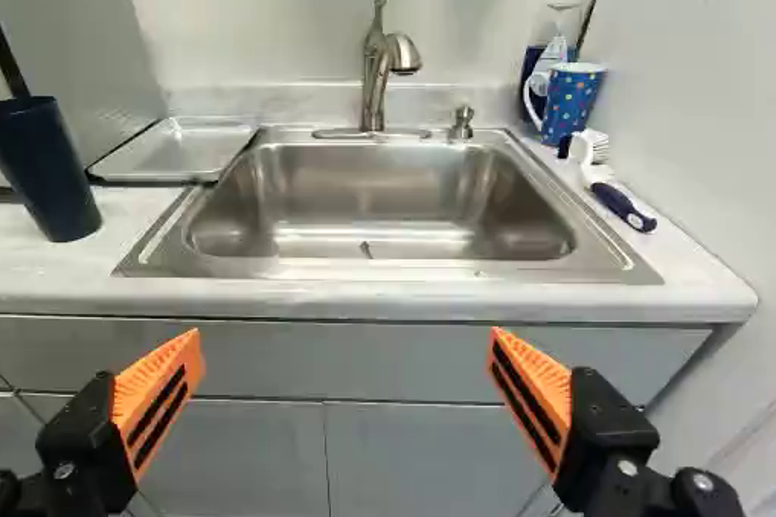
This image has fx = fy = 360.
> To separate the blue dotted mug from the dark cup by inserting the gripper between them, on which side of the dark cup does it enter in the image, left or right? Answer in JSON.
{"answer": "right"}
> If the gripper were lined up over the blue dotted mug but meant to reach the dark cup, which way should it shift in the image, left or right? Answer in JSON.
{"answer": "left"}
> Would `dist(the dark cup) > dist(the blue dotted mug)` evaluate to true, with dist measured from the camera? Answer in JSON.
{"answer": "no"}
